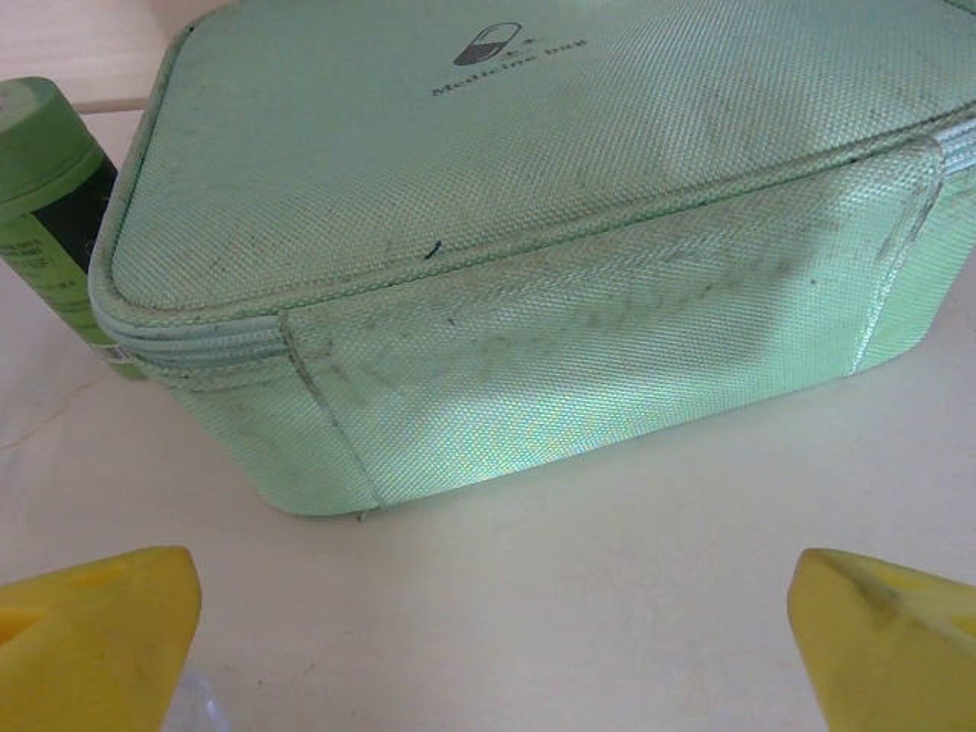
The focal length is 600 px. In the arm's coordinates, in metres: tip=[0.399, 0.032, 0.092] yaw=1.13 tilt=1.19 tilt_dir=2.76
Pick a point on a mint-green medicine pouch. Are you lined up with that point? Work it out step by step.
Mint-green medicine pouch: pixel (534, 229)
Spot straight below the gripper: (536, 698)
Error right in the picture ≈ 0.010 m
Error up in the picture ≈ 0.079 m
Picture right, in the arm's axes = (cos(yaw), sin(yaw)) = (cos(1.13), sin(1.13)) = (0.427, 0.904)
Picture up, in the arm's axes = (-sin(yaw), cos(yaw)) = (-0.904, 0.427)
Move = error right · picture right + error up · picture up = 0.010 · (0.427, 0.904) + 0.079 · (-0.904, 0.427) = (-0.067, 0.043) m
Goal = tip + move = (0.399, 0.032) + (-0.067, 0.043) = (0.332, 0.075) m
Length of the move = √((-0.067)² + 0.043²) = 0.080 m
Lined up (within 0.02 m)? 0.080 ≥ 0.02, so no
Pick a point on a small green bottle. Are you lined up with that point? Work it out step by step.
Small green bottle: pixel (46, 199)
Spot straight below the gripper: (536, 698)
Error right in the picture ≈ -0.146 m
Error up in the picture ≈ 0.129 m
Picture right, in the arm's axes = (cos(yaw), sin(yaw)) = (cos(1.13), sin(1.13)) = (0.427, 0.904)
Picture up, in the arm's axes = (-sin(yaw), cos(yaw)) = (-0.904, 0.427)
Move = error right · picture right + error up · picture up = -0.146 · (0.427, 0.904) + 0.129 · (-0.904, 0.427) = (-0.179, -0.077) m
Goal = tip + move = (0.399, 0.032) + (-0.179, -0.077) = (0.220, -0.045) m
Length of the move = √((-0.179)² + (-0.077)²) = 0.195 m
Lined up (within 0.02 m)? 0.195 ≥ 0.02, so no
